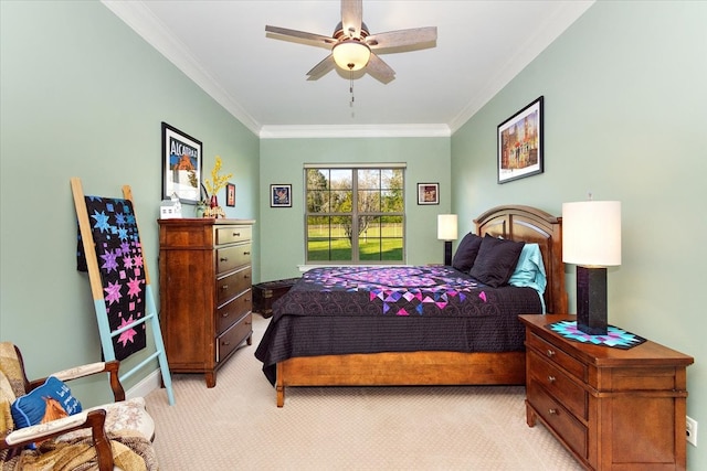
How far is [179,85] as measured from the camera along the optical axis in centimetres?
303

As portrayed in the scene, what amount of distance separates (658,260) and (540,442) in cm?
121

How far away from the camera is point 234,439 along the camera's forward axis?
2.02m

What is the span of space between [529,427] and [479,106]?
11.5 ft

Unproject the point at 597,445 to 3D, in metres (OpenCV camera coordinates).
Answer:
(1.09, 0.94, 1.50)

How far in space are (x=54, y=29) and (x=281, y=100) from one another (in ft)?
8.42

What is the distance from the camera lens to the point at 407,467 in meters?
1.78

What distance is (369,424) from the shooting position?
7.11 feet

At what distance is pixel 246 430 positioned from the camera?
6.93 feet

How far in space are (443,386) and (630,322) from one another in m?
1.33

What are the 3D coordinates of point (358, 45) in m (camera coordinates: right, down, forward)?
(0.03, -1.21, 2.13)

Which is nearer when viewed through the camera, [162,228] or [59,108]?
[59,108]

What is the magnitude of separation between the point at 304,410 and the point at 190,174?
2339 millimetres

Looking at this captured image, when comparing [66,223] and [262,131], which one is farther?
[262,131]

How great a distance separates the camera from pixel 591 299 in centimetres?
176

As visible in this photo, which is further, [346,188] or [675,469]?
[346,188]

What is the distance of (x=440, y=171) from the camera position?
538 cm

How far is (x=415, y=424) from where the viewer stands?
2168 mm

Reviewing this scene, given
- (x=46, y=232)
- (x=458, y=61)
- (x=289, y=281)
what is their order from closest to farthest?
(x=46, y=232) < (x=458, y=61) < (x=289, y=281)

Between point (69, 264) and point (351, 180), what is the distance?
13.4 feet

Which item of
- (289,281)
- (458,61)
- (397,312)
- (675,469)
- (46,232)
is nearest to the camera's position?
(675,469)

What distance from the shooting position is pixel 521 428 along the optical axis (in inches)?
82.7

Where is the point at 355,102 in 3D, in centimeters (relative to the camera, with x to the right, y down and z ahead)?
(2, -169, 424)
